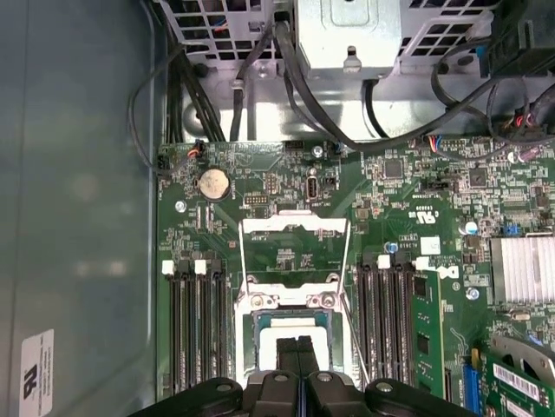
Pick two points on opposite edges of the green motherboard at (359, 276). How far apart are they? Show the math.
Real size ≈ 23.0 cm
Opposite edges: (158, 276), (509, 276)
Apparent size = 509 - 158 = 351 px
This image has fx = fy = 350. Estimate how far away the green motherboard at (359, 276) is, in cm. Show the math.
Depth = focal length · real size / apparent size = 350 · 23.0 / 351 = 22.9 cm
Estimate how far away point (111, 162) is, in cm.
17.9
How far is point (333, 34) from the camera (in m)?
0.16
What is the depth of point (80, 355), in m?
0.14
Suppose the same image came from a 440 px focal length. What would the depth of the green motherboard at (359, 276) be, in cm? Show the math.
Depth = focal length · real size / apparent size = 440 · 23.0 / 351 = 28.8 cm
